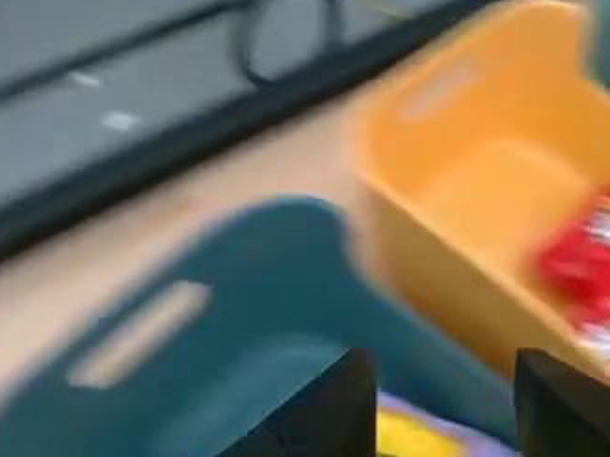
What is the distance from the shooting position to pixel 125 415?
209 mm

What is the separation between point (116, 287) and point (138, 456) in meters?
0.086

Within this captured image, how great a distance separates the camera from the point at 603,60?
280mm

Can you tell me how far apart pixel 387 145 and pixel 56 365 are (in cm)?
14.4

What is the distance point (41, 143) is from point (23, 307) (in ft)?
4.298

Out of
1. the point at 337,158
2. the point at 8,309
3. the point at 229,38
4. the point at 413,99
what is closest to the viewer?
the point at 413,99

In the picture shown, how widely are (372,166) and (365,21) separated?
153.9cm

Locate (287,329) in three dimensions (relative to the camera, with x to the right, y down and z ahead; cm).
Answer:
(-0.6, 4.2, 24.9)

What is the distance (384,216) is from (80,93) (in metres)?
1.494

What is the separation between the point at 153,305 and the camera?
0.202 m

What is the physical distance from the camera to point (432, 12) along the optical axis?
0.358 meters

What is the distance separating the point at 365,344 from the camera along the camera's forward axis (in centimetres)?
23.9

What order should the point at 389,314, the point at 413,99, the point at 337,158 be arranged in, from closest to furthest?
the point at 389,314, the point at 413,99, the point at 337,158

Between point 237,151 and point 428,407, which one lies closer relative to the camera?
point 428,407

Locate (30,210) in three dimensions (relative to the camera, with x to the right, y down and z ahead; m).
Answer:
(-0.119, -0.007, 0.289)

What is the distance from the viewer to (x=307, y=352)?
253 mm

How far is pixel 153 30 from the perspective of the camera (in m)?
1.685

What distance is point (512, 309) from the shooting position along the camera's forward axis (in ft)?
0.624

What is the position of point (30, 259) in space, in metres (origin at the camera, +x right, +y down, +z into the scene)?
(-0.122, 0.015, 0.293)

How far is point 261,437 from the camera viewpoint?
70 mm

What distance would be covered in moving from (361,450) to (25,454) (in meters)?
0.136

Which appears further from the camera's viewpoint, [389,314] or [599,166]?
[599,166]

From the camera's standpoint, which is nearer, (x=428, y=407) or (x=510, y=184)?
(x=428, y=407)
